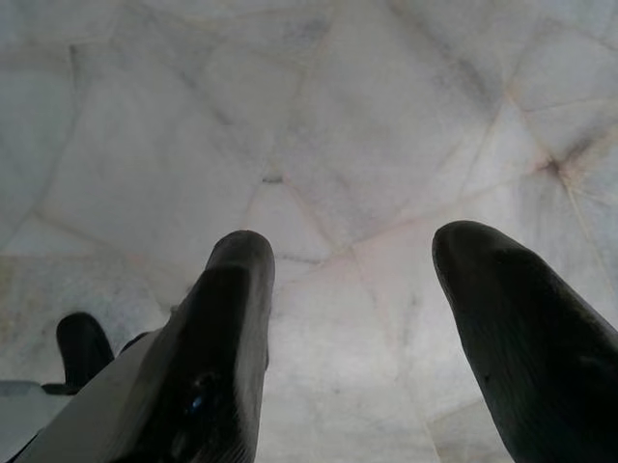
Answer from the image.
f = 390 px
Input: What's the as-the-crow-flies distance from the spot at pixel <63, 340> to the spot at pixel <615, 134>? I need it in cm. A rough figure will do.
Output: 95 cm
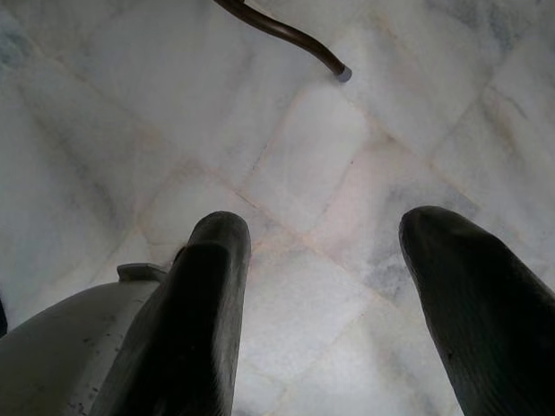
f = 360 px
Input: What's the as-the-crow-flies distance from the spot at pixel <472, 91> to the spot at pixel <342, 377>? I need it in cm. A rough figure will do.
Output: 58 cm
